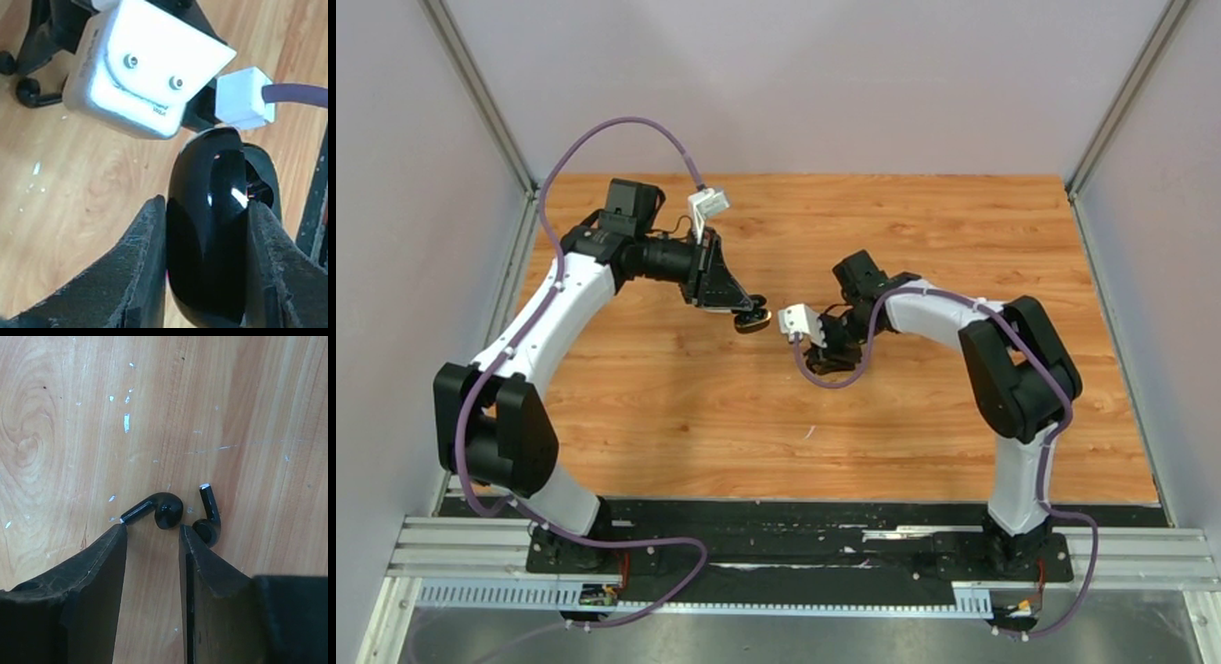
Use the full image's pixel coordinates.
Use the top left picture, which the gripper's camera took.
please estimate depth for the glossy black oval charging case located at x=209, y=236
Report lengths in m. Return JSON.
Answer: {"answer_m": 0.134}
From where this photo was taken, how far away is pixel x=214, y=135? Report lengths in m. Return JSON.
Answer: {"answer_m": 0.144}
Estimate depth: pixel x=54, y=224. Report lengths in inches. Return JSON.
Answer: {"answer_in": 14.2}
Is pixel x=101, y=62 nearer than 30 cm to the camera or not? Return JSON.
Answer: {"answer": true}
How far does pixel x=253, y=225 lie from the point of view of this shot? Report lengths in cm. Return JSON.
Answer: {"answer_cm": 12.6}
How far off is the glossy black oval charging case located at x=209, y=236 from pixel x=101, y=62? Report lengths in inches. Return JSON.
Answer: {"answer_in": 3.4}
